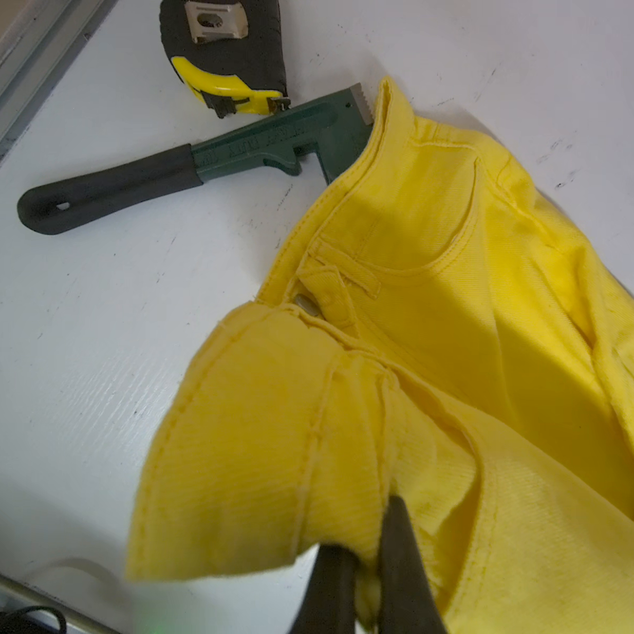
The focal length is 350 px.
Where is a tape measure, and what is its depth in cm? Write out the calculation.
Location: (219, 40)
Endpoints: (170, 60), (282, 52)
Apparent span = √((282 - 170)² + (60 - 52)²) = 112 px
Actual span ≈ 6.4 cm
Depth = focal length · actual span / apparent span = 350 · 6.4 / 112 = 20.0 cm
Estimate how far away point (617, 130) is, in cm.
28.7
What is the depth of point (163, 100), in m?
0.23
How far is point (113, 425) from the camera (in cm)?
23.0
